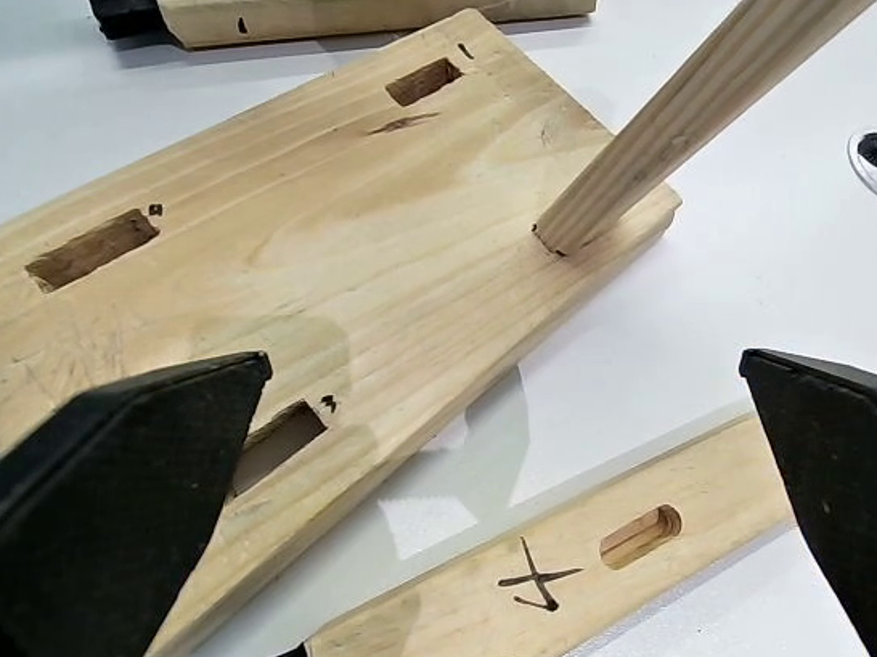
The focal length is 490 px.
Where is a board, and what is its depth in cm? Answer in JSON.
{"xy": [339, 230], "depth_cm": 18.0}
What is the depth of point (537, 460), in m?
0.184
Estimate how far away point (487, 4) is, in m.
0.255
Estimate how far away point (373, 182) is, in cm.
19.0
